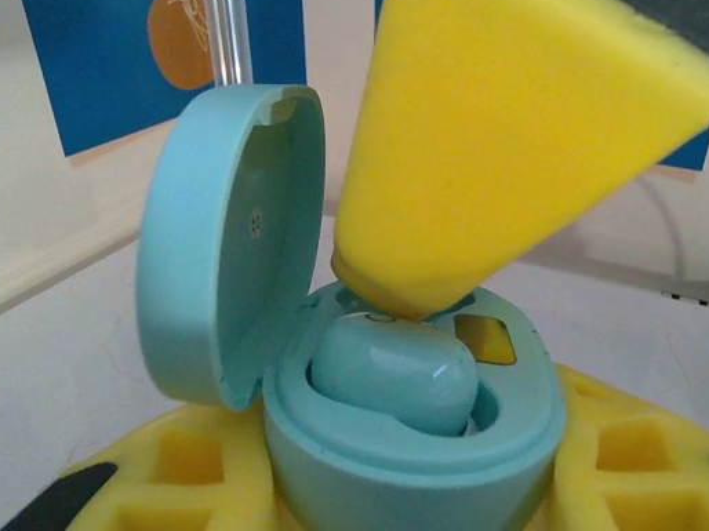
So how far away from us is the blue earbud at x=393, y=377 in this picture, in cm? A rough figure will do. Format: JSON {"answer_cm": 6}
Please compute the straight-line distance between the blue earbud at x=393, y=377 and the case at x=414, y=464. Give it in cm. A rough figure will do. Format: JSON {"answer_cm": 1}
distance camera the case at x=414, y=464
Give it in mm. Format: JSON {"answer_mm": 55}
